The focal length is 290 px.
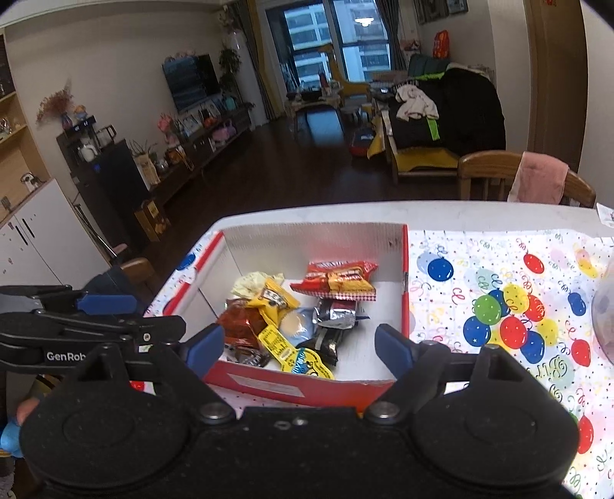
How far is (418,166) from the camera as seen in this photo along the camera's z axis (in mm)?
1817

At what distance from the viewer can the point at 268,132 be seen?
3868mm

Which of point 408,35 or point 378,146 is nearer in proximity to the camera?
point 378,146

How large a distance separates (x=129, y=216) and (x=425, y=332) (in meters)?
2.369

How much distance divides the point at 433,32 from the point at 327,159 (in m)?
2.169

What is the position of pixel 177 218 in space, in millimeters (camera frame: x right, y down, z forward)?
(-1127, -388, 2417)

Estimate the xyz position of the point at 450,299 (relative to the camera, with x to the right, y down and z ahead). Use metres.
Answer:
(0.213, 0.054, 0.369)

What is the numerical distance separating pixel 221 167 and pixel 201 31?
239.8 centimetres

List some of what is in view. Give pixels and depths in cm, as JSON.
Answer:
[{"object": "balloon-print tablecloth", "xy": [499, 307], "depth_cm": 33.2}, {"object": "pink cloth", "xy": [537, 180], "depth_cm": 56.4}, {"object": "red chip bag", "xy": [336, 279], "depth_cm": 32.1}, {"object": "yellow packet", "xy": [274, 298], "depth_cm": 38.0}]

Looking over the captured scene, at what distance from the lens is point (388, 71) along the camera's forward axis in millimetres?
3591

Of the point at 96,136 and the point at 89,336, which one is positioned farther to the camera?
the point at 96,136

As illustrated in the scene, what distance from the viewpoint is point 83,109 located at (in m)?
1.623

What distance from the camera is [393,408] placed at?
0.057 meters

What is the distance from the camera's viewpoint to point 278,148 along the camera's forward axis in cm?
318.0

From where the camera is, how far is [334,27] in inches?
135.59

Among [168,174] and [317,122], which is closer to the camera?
[168,174]

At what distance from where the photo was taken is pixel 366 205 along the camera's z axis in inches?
23.22

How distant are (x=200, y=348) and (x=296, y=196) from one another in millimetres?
2166
